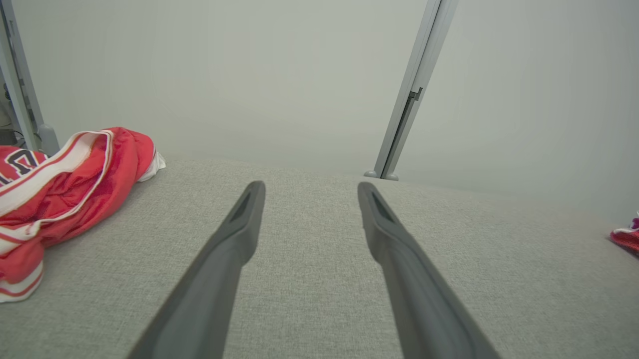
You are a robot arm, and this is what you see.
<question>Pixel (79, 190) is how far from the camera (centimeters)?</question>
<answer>Pixel (79, 190) sits about 24.2 centimeters away.</answer>
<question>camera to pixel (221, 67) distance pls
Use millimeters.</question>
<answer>It's 606 millimeters away.</answer>
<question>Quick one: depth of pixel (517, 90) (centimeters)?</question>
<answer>63.7 centimeters, roughly.</answer>
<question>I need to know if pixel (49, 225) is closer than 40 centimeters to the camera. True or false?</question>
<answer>true</answer>
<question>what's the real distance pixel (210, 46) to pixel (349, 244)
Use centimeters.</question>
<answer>Somewhere around 57.9 centimeters.</answer>
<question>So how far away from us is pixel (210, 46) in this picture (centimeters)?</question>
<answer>Its depth is about 58.3 centimeters.</answer>
